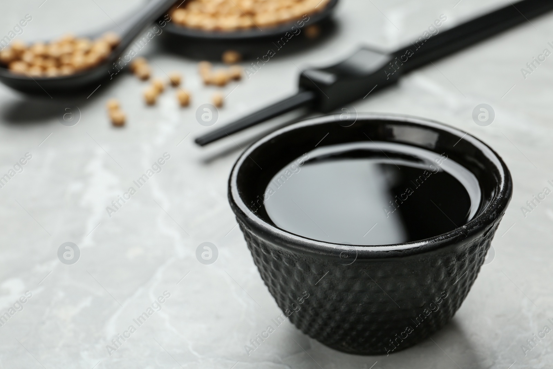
I want to know how far the black ceramic bowl is from the camera. Report lengths in cm.
22.6 cm.

Ranking the dark soy sauce and the bowl rim by distance from the camera, which comes out farther?
The dark soy sauce.

Which sits further from the lens, point <27, 308> or point <374, 273>?
Point <27, 308>.

Camera distance of point <297, 298>? Report lengths in cm.
24.6 cm.

